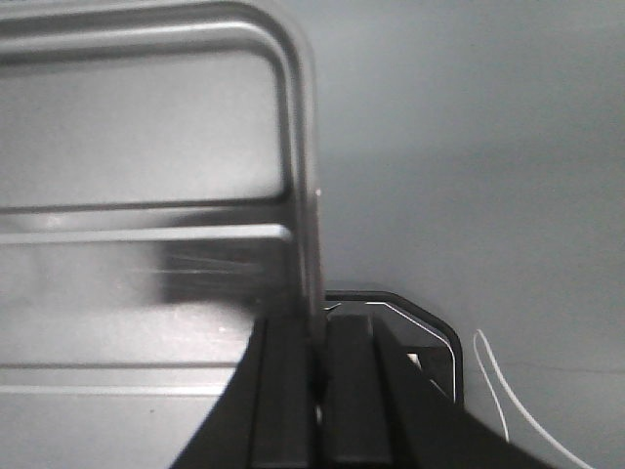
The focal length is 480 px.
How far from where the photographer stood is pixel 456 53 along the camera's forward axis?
966 millimetres

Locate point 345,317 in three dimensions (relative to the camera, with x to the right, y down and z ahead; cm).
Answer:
(0.8, 2.3, 11.4)

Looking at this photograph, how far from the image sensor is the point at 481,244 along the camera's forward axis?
1000mm

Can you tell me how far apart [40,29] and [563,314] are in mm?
1083

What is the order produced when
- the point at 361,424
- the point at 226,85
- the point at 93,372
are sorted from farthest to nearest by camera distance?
the point at 93,372, the point at 226,85, the point at 361,424

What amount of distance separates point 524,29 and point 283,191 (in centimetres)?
100.6

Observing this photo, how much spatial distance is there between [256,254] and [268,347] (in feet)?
0.08

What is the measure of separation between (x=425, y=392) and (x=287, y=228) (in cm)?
4.9

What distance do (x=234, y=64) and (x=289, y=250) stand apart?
0.04 m

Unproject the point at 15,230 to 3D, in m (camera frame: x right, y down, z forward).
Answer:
(-0.076, 0.003, 0.124)

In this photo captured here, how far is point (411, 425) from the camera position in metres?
0.07

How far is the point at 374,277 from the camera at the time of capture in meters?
1.03

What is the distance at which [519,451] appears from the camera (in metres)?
0.07

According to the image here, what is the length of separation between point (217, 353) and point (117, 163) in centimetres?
5.3

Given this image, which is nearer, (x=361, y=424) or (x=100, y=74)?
(x=361, y=424)

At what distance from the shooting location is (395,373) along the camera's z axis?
0.296 feet

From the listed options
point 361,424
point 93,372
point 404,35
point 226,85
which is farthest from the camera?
point 404,35

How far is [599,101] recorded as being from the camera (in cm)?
95.8

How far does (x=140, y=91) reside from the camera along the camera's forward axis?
0.11m

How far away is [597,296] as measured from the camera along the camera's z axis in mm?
993

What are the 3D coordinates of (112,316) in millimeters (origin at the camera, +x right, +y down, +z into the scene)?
(-51, 25, 125)

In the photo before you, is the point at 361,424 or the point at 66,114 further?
the point at 66,114

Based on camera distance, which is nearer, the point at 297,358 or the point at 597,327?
the point at 297,358
